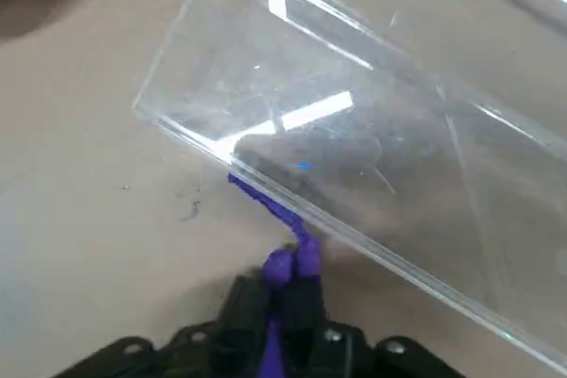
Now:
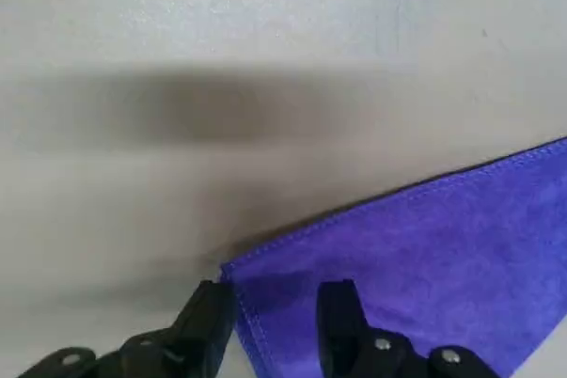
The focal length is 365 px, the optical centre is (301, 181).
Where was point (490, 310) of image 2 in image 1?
out of view
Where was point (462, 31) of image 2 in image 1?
[64, 308]
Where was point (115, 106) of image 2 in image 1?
out of view
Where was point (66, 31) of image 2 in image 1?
out of view
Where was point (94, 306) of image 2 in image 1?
out of view
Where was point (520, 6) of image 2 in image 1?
[100, 277]
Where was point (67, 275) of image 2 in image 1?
out of view
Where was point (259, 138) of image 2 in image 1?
out of view
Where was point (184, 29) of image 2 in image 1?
out of view
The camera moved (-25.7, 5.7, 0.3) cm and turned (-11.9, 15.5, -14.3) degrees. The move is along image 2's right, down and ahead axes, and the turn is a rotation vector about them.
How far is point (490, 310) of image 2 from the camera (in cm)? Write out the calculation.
Same point in image 1: out of view, so can't triangulate
Estimated depth: about 20.9 cm
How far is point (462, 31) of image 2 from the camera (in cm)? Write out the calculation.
Same point in image 1: (64, 308)
Lens distortion: small
Without the rotation = (64, 308) rotated by (11.9, -15.5, 14.3) degrees = (-119, 161)
Parallax in x = -119 - 462 = -581 px
Pixels from centre = -119 - 301 = -420 px
Depth = (focal length * move right - pixels from centre * move ahead) / parallax = (365 * (-25.7) - (-420) * 0.3) / (-581) = (-9380.5 - (-126)) / (-581) = -9254.5 / (-581) = 15.9 cm
